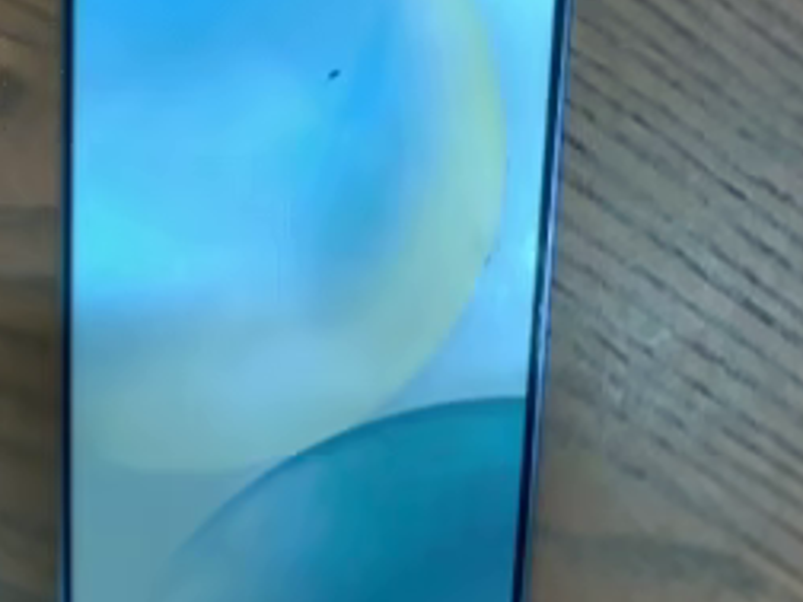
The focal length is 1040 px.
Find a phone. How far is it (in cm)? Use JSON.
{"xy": [317, 17], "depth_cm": 15.7}
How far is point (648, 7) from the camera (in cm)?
16.7
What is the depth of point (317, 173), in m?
0.161
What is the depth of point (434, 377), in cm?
16.5
